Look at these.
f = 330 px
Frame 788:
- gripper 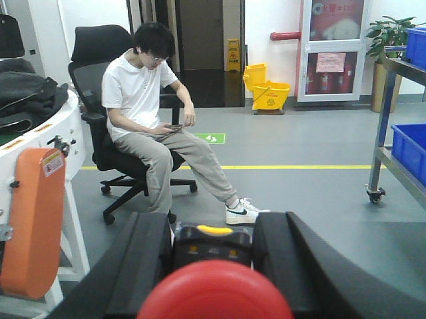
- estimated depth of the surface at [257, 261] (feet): 0.3
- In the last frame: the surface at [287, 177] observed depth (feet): 8.0
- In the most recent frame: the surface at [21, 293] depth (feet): 3.0
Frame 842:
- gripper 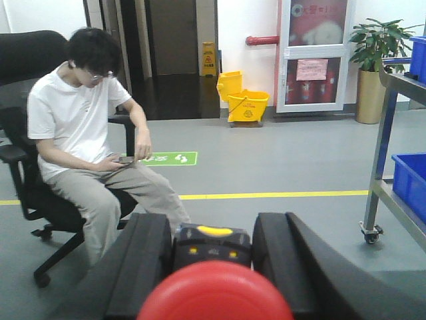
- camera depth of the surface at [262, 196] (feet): 7.2
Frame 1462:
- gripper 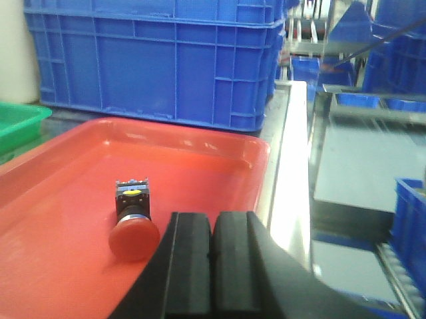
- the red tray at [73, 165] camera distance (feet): 1.3
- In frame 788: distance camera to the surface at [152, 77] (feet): 6.6
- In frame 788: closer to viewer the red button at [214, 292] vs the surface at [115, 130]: red button at [214, 292]
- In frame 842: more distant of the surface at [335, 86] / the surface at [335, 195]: surface at [335, 86]
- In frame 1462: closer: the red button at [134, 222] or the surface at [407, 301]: red button at [134, 222]
